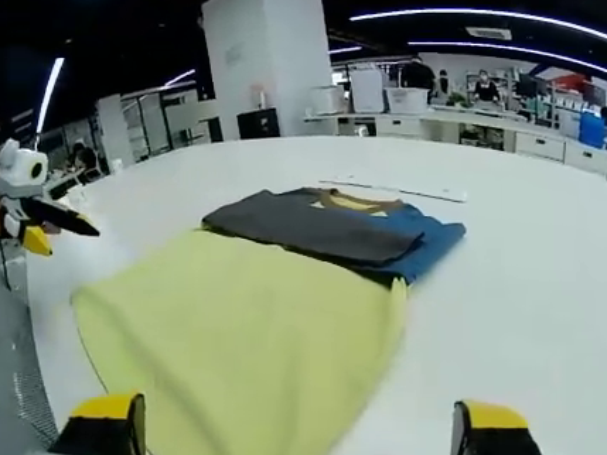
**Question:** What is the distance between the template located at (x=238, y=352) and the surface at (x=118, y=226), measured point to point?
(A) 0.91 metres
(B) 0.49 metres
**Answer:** B

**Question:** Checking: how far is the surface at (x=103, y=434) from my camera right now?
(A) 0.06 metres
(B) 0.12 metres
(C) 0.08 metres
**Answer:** A

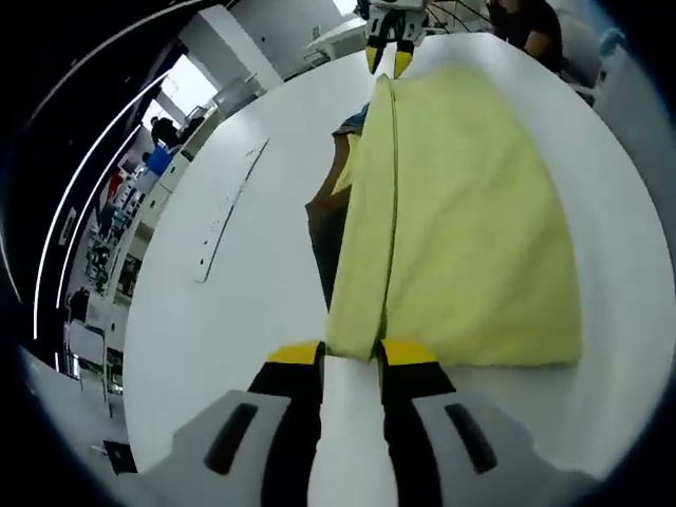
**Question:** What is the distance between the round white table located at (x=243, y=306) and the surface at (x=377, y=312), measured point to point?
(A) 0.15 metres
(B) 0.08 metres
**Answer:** A

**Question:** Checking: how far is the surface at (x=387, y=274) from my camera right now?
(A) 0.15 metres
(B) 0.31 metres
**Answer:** A

